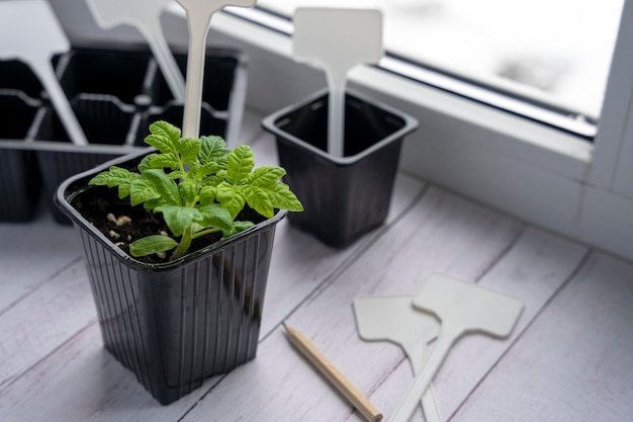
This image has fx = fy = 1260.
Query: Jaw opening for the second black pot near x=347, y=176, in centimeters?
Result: around 7.0 centimeters
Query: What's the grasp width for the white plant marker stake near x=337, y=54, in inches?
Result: around 2.1 inches
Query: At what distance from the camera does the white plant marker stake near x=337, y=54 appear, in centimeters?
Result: around 75.7 centimeters
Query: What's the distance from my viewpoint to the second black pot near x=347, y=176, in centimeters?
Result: around 73.5 centimeters
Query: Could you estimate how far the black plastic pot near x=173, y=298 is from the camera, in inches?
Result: around 24.7 inches
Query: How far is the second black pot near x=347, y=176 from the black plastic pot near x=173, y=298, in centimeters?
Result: around 15.3 centimeters
